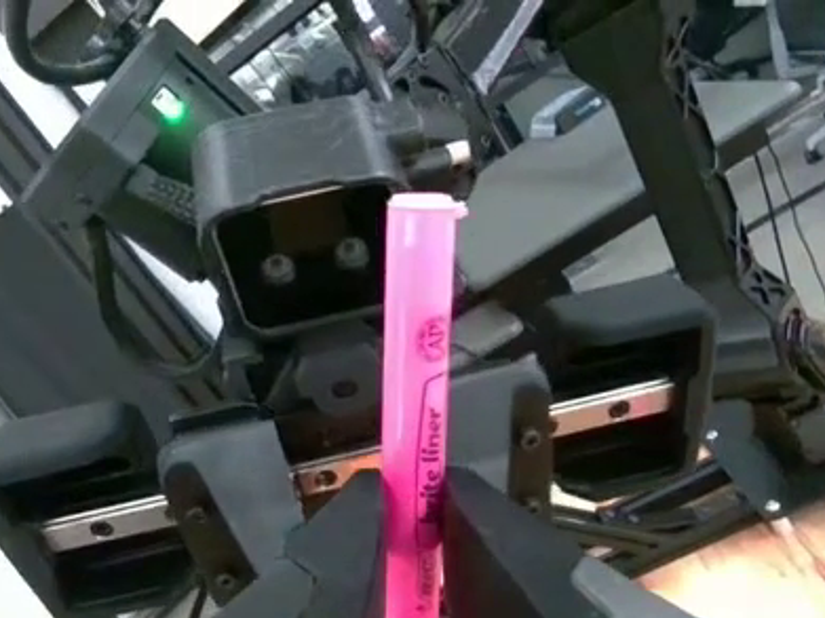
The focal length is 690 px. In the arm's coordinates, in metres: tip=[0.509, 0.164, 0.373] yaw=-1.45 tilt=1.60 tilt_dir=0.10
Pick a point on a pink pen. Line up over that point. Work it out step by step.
Pink pen: pixel (423, 214)
Spot straight below the gripper: (420, 497)
Gap right in the picture ≈ 0.024 m
Gap up in the picture ≈ -0.002 m
Picture right, in the arm's axes = (cos(yaw), sin(yaw)) = (cos(-1.45), sin(-1.45)) = (0.121, -0.993)
Picture up, in the arm's axes = (-sin(yaw), cos(yaw)) = (0.993, 0.121)
Move = gap right × picture right + gap up × picture up = 0.024 × (0.121, -0.993) + (-0.002) × (0.993, 0.121) = (0.001, -0.024) m
Target = tip + move = (0.509, 0.164) + (0.001, -0.024) = (0.510, 0.140) m
Distance to move = √(0.001² + (-0.024)²) = 0.024 m
Lined up to begin with (within 0.02 m)? 0.024 ≥ 0.02, so no
